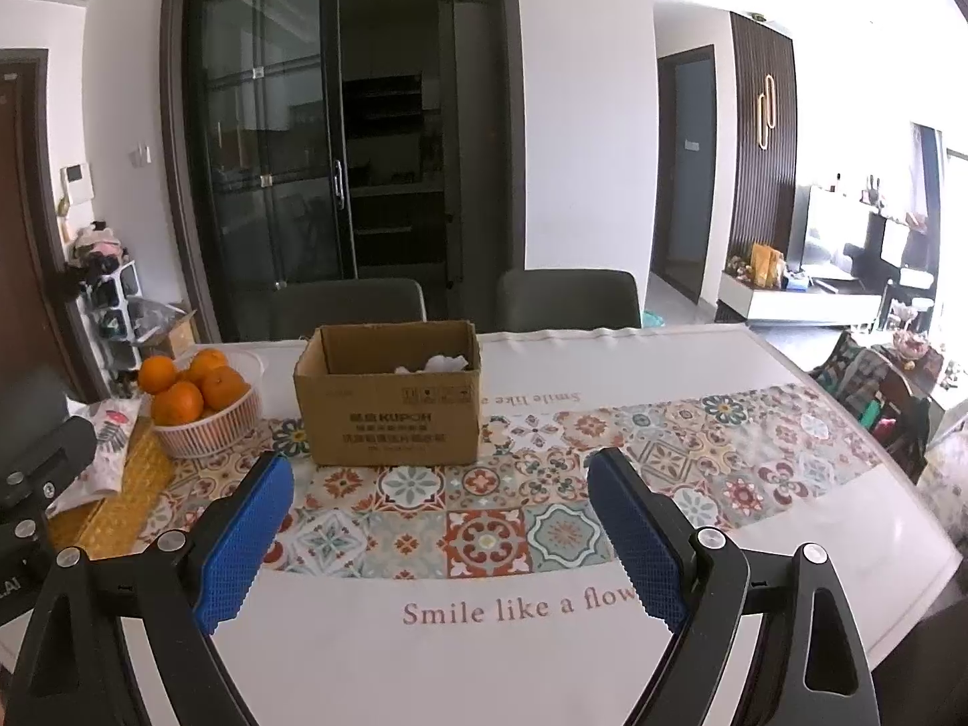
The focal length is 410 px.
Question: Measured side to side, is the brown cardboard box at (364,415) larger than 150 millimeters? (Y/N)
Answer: Y

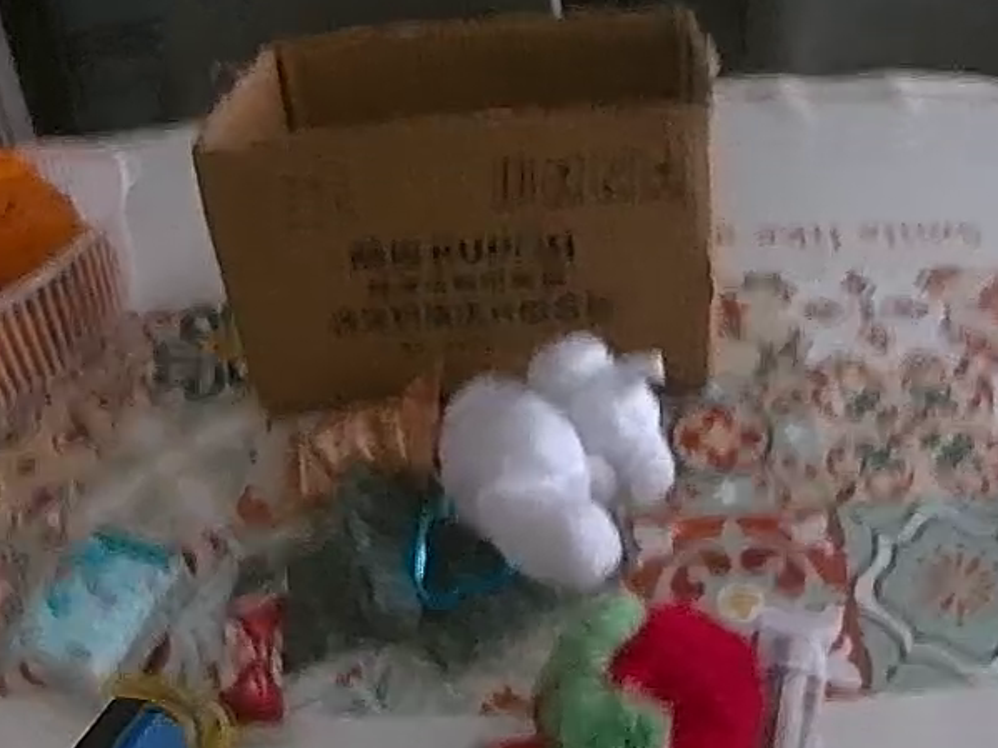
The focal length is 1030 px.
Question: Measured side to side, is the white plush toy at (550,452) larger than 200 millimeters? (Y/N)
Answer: N

